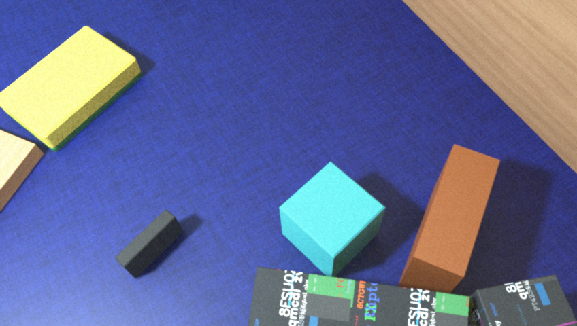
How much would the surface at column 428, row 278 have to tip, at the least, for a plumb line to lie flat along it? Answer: about 0°
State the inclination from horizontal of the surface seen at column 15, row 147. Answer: about 0°
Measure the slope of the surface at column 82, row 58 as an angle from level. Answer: about 0°
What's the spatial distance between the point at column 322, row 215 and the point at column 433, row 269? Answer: about 3.3 inches
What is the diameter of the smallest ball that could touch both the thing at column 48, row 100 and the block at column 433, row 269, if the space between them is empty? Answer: about 11.7 inches
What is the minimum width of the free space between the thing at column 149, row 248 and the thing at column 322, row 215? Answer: about 3.2 inches
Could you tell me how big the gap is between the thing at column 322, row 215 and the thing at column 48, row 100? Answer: about 8.4 inches
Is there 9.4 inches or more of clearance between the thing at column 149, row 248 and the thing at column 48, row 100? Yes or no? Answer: no
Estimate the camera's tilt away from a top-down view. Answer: about 29°
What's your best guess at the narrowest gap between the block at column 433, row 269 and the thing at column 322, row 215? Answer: about 1.1 inches
